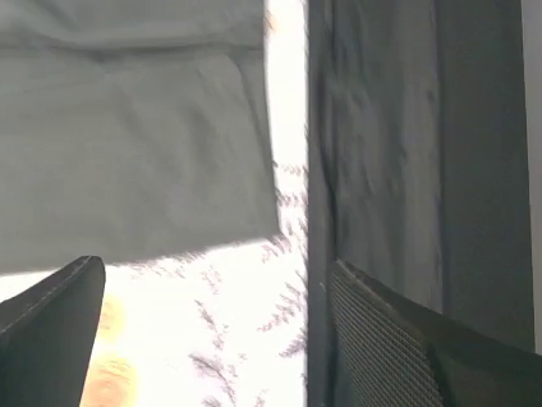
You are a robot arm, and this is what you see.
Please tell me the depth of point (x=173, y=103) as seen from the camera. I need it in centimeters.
29.1 centimetres
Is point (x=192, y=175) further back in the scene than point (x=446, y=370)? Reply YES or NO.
YES
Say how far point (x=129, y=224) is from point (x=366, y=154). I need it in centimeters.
14.5 centimetres
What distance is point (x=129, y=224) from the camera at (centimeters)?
28.1 centimetres
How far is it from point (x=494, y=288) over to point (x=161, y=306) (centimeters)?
19.7 centimetres
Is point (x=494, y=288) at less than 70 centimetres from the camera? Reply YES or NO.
YES
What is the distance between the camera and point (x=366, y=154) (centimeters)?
30.6 centimetres
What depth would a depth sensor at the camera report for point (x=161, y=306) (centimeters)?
28.0 centimetres
